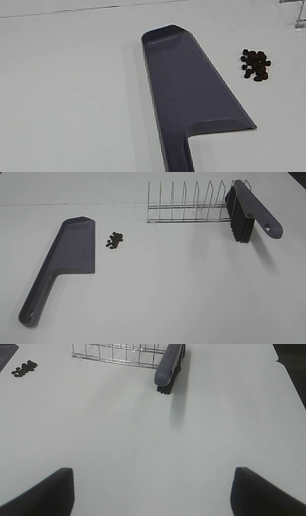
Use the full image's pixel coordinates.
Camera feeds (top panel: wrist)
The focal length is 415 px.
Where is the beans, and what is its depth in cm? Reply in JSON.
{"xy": [257, 65], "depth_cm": 55.5}
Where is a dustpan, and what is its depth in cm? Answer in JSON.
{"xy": [188, 94], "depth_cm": 52.3}
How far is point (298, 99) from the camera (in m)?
0.51
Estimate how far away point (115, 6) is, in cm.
67.6
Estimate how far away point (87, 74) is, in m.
0.56
